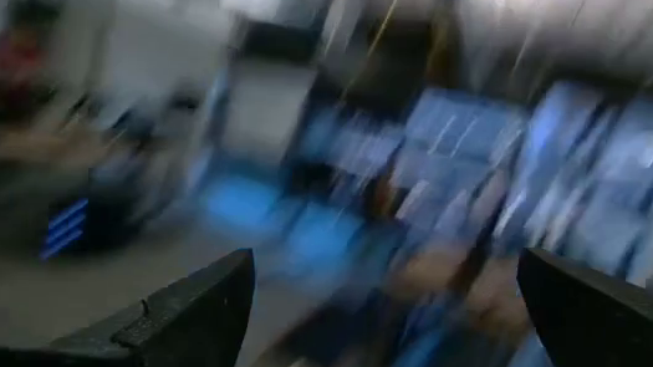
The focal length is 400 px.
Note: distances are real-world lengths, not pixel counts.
### how far between the point at (77, 9) and the point at (370, 112)
8.2 ft

### how far between the point at (285, 74) and the point at (134, 34)
4.3 ft

### how far between the point at (105, 253) and the point at (588, 157)
10.9 ft

